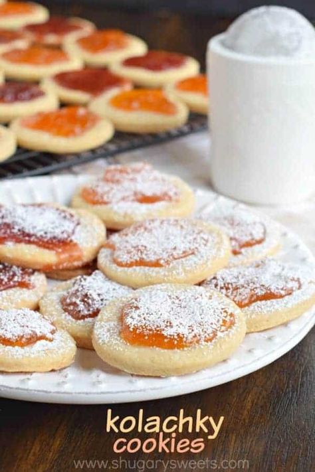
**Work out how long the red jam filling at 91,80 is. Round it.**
6 centimetres

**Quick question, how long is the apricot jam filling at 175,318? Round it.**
4 centimetres

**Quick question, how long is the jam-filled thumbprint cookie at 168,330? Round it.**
6 centimetres

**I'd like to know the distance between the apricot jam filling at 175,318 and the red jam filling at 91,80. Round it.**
41 centimetres

